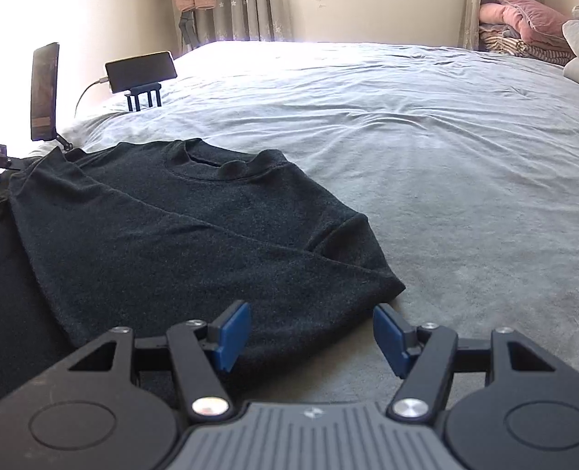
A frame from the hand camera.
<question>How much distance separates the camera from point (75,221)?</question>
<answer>29.9 centimeters</answer>
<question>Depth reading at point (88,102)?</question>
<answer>139.6 centimeters</answer>
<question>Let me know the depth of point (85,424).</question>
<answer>4.7 centimeters</answer>
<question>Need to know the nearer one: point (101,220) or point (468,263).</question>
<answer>point (468,263)</answer>
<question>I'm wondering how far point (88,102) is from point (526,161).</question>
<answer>177.2 centimeters</answer>
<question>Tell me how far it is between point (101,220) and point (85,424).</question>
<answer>29.1 centimeters</answer>
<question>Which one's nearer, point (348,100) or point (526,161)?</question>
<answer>point (526,161)</answer>
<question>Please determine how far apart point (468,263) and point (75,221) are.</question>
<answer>35.7 centimeters</answer>
